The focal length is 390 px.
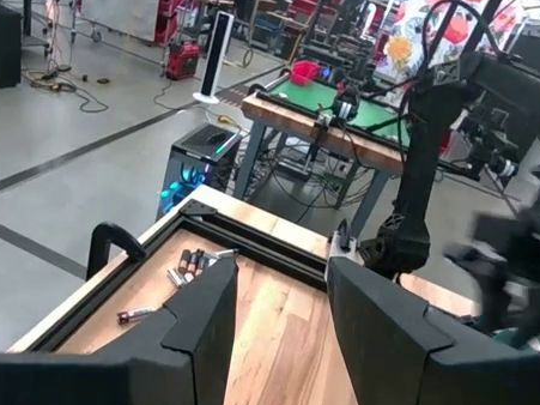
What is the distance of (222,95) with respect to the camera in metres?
4.520

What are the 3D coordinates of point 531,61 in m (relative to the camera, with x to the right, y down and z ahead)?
(2.533, -1.368, 3.870)

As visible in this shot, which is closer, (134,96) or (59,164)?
(59,164)

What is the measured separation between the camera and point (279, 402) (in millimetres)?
483

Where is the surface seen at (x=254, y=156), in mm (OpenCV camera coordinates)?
(-73, -209, 1767)

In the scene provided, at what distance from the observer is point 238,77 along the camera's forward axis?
17.176 ft

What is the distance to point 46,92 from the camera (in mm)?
3201

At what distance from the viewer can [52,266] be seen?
164.9 cm

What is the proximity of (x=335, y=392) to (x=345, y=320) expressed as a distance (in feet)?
1.607

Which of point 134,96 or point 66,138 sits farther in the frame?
point 134,96

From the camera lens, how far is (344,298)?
0.094 m

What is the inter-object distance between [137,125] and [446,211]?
277.2 cm

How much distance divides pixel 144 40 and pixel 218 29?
154.5 cm

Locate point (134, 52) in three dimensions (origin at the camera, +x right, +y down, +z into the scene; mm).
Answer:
(-1810, -2006, 5104)

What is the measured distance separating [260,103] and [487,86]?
1.252 m

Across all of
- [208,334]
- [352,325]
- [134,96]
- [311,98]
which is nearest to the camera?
[208,334]

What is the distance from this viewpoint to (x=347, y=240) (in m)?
0.820

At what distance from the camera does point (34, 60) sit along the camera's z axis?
145.68 inches

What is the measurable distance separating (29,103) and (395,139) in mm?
2760

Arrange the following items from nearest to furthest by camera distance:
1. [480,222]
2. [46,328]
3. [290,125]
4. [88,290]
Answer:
[480,222], [46,328], [88,290], [290,125]

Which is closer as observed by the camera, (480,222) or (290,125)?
(480,222)

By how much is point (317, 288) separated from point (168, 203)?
1438 mm

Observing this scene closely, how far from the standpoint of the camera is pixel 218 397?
0.259 feet
